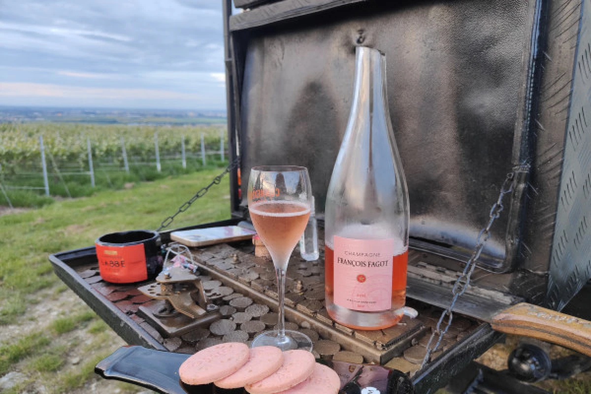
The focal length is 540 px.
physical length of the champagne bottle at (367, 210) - 30 centimeters.
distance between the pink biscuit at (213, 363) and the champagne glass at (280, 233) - 13 centimeters.
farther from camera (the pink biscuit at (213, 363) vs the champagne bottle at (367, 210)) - The champagne bottle.
